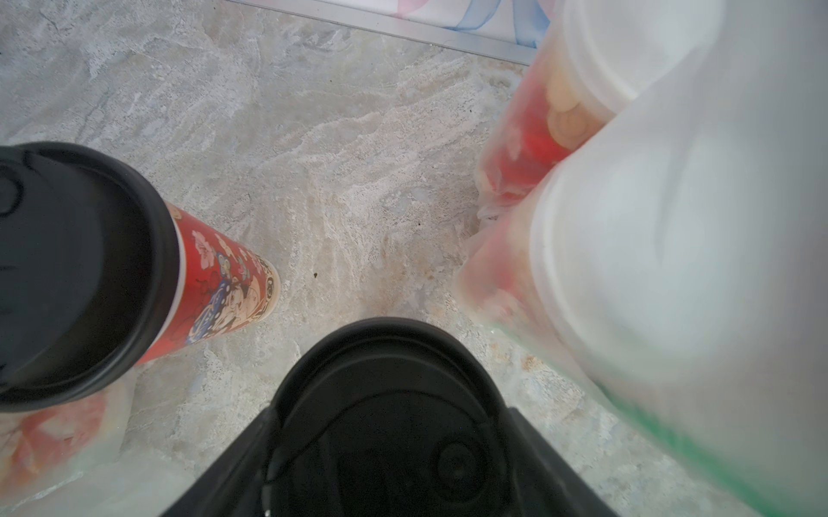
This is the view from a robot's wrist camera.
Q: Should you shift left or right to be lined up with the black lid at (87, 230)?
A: Left.
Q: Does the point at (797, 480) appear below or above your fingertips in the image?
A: Below.
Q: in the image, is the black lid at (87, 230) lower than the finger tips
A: No.
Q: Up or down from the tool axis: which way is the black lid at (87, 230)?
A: Up.
